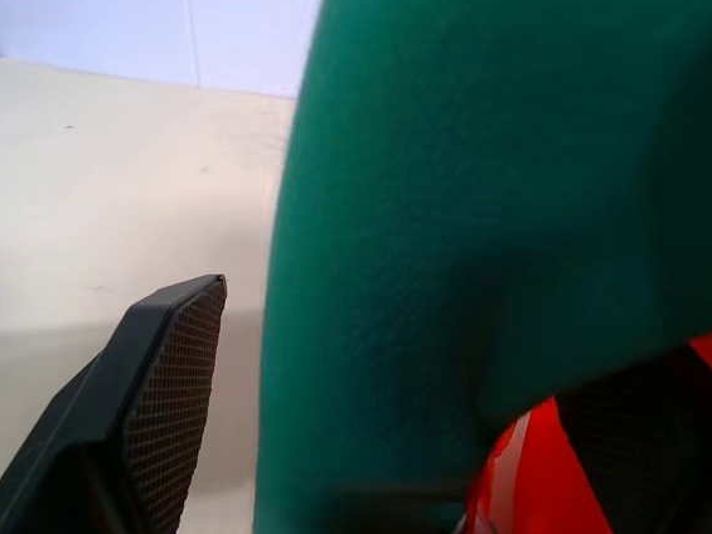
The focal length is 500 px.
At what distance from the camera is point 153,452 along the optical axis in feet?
0.213

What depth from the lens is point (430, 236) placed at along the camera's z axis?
5.6 centimetres

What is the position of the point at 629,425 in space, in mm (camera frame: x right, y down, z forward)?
(39, 22, 72)

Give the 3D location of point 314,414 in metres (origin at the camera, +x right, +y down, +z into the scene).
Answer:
(-0.005, 0.019, 0.063)

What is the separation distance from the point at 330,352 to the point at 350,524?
0.030m

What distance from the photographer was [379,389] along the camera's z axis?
6.1 centimetres

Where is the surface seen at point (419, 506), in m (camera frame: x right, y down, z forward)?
(0.009, 0.035, 0.073)

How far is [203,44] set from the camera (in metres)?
0.533

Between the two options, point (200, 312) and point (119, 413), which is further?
point (200, 312)

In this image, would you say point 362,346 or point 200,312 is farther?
point 200,312

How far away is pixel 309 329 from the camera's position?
0.198ft

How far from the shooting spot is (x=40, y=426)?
6.0cm

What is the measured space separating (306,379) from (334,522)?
0.024 meters

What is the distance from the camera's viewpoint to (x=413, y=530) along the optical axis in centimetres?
7.7

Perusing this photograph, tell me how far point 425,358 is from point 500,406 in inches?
0.59

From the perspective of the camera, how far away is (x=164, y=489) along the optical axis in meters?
0.069

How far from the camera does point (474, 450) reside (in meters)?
0.069

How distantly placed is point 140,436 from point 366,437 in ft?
0.093

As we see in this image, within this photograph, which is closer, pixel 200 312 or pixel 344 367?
pixel 344 367
